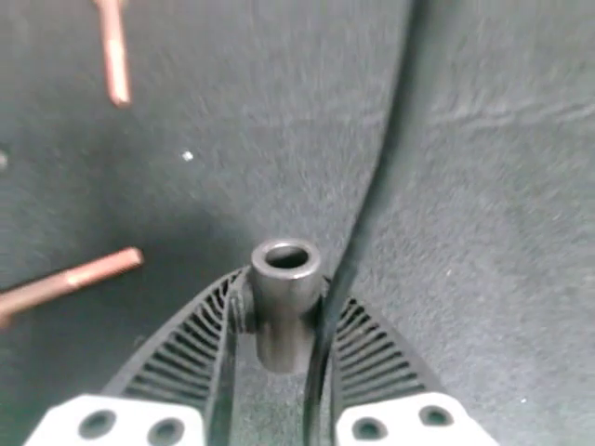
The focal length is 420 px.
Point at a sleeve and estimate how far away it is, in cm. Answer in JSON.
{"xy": [280, 339], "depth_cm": 11.6}
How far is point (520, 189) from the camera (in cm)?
20.1
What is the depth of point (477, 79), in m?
0.214
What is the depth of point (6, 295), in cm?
19.6
